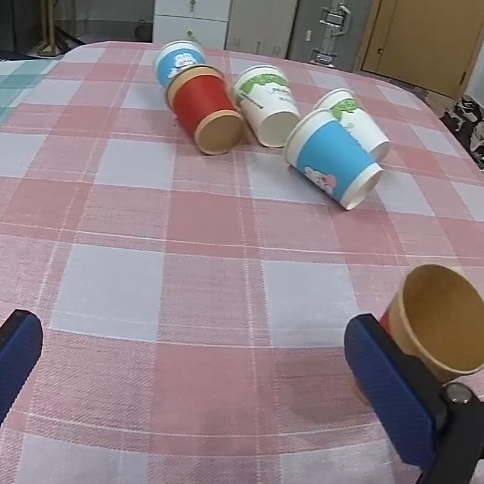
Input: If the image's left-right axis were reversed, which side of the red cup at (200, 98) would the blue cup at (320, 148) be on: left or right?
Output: left
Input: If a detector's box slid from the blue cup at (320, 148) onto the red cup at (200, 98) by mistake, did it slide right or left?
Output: left
